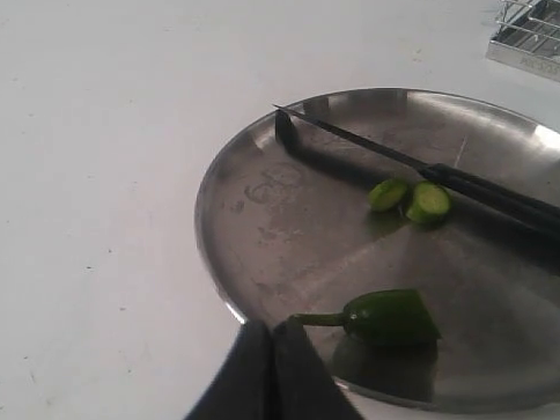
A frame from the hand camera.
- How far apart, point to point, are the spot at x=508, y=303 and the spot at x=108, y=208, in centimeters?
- Roughly 23 centimeters.
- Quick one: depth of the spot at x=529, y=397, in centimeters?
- Roughly 25 centimeters.
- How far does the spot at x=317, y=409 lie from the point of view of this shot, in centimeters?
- Roughly 8 centimeters.
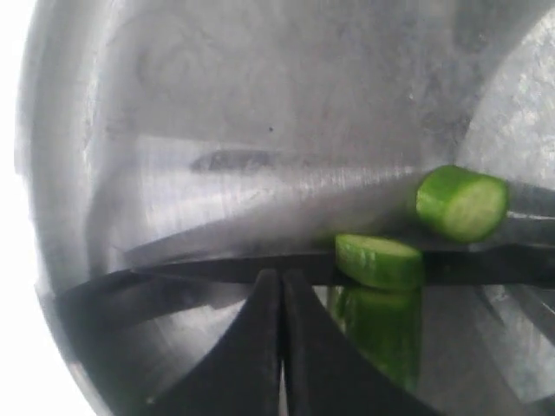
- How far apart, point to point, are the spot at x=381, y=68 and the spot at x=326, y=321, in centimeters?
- Roughly 9 centimeters.
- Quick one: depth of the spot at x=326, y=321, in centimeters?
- Roughly 9 centimeters.
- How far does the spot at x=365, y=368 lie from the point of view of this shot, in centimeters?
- Roughly 7 centimeters.
